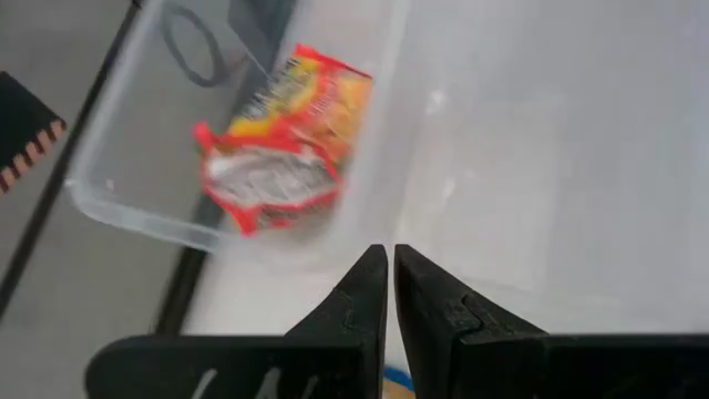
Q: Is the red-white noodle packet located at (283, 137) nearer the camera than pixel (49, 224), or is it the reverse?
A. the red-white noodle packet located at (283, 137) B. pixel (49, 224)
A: A
